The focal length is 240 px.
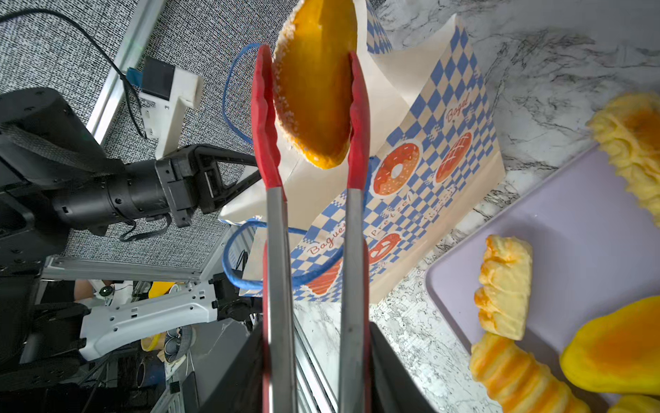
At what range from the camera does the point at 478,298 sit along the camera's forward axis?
30.7 cm

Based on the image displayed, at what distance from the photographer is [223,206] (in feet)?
0.895

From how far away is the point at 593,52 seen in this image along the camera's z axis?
33.5 cm

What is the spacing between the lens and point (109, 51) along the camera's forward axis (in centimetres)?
41.7

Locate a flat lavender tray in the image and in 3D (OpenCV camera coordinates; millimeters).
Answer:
(574, 223), at (298, 19, 305)

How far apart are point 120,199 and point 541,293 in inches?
19.42

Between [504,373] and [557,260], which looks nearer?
[504,373]

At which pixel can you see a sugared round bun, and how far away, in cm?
[316,89], 10.8 cm

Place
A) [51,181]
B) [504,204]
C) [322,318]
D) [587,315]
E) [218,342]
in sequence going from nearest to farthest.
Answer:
[51,181]
[587,315]
[504,204]
[322,318]
[218,342]

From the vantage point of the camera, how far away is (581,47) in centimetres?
34.4

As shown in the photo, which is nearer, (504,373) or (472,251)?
(504,373)

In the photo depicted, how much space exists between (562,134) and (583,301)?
0.199 m

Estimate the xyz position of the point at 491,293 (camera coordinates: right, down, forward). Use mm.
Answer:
(189, 95, 290)

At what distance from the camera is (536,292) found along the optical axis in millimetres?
310

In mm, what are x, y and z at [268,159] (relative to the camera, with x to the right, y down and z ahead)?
(-26, -18, 96)

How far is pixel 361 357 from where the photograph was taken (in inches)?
2.85

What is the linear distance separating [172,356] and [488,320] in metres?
0.823

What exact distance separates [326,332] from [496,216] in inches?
13.74

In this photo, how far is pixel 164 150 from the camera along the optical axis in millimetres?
234
